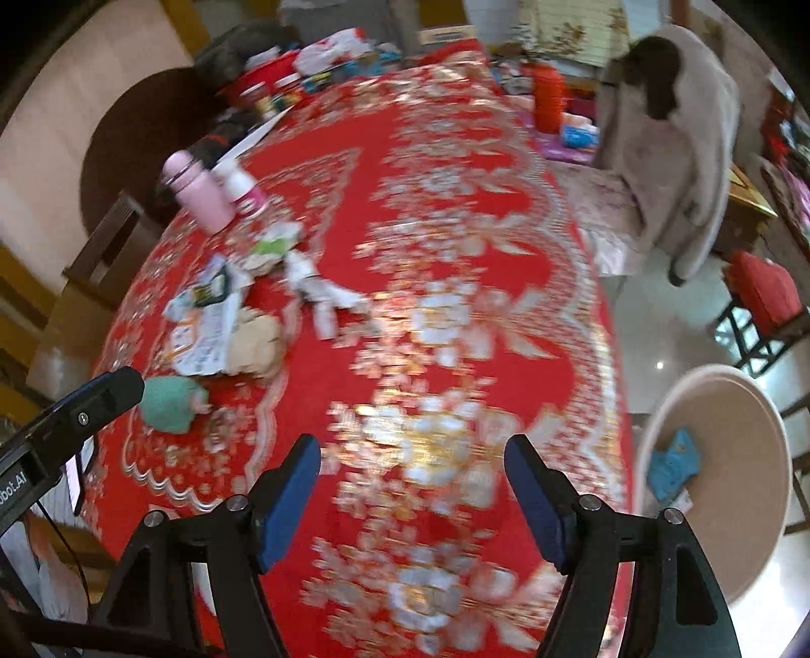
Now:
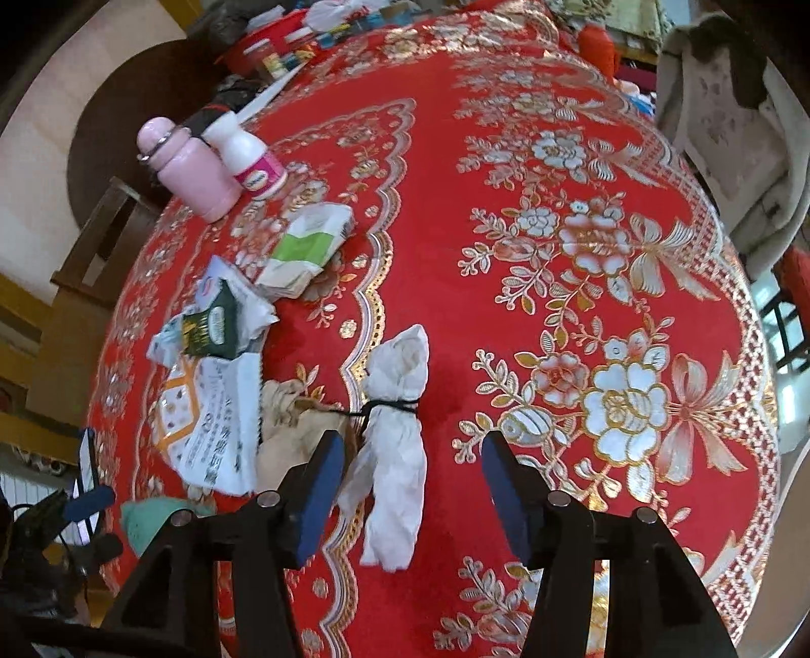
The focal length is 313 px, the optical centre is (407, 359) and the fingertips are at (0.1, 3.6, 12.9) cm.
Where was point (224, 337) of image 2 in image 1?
[223, 291]
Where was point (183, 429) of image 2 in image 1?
[185, 347]
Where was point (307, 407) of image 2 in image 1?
[260, 315]
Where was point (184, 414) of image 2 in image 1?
[187, 339]
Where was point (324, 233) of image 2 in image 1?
[285, 238]
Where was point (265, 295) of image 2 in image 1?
[247, 272]
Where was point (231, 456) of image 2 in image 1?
[214, 355]
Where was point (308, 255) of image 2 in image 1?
[274, 250]
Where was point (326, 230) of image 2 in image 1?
[287, 236]
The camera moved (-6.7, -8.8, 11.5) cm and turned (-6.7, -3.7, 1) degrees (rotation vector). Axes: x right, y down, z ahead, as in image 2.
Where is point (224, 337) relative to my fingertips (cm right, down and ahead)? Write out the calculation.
Same point in image 1: (223, 291)
Lens distortion: too large to triangulate
Depth ≈ 17.0 cm
Right of the camera ≈ -11.3 cm
Down from the camera ≈ -1.4 cm
Offset = (right, down, depth) − fingertips = (-11.3, -1.4, 17.0) − (0.1, 3.6, 12.9) = (-11.4, -5.0, 4.1) cm
Is that point where the fingertips would close? no
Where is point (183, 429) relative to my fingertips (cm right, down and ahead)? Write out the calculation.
Same point in image 1: (185, 347)
Lens distortion: too large to triangulate
Depth ≈ 16.6 cm
Right of the camera ≈ -15.0 cm
Down from the camera ≈ 4.7 cm
Offset = (right, down, depth) − fingertips = (-15.0, 4.7, 16.6) − (0.1, 3.6, 12.9) = (-15.1, 1.1, 3.7) cm
Is that point where the fingertips would close? no
